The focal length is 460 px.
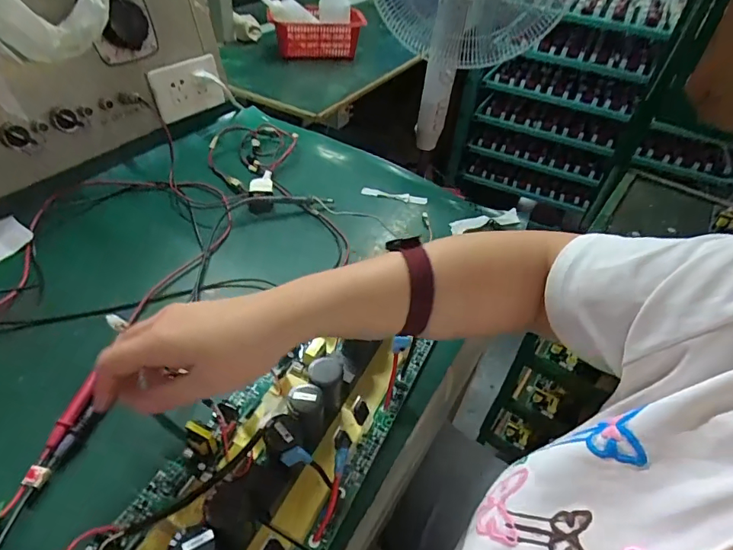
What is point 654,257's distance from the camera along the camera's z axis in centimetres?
29.7

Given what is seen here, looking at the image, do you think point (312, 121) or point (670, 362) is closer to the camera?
point (670, 362)

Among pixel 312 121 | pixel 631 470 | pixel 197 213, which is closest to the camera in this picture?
pixel 631 470

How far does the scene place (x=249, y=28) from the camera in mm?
993

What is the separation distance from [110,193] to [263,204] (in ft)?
0.641

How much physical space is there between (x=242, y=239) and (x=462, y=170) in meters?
1.149

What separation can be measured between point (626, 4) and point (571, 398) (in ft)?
3.761

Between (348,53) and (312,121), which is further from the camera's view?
(348,53)

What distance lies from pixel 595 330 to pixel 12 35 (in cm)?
61.6

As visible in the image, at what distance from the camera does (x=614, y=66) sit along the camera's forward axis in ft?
4.250

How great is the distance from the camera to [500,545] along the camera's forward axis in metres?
0.257

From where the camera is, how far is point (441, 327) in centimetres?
35.9

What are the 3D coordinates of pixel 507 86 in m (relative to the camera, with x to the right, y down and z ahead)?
(0.432, -0.576, 1.394)

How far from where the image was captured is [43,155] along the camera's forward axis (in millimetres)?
553

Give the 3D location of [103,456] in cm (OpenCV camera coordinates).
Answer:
(-21.2, 14.6, 36.8)

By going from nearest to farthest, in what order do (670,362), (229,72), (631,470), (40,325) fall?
(631,470), (670,362), (40,325), (229,72)

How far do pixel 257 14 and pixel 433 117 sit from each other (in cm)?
42.8

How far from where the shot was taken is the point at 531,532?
253 mm

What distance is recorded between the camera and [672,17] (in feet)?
4.368

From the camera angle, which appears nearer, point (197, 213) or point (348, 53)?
point (197, 213)

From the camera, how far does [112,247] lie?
0.570 metres

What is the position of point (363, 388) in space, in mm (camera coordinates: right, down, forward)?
(-3, 109, 438)

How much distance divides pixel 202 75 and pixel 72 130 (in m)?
0.198
